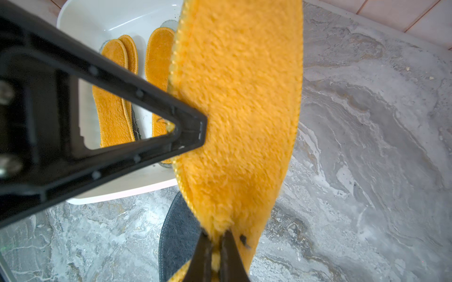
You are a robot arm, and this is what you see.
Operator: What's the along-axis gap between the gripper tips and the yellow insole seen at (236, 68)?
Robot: Estimated 1.8 cm.
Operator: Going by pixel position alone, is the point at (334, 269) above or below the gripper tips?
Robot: In the photo, the point at (334, 269) is below the gripper tips.
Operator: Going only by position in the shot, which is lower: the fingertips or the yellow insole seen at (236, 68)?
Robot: In the shot, the fingertips appear lower than the yellow insole seen at (236, 68).
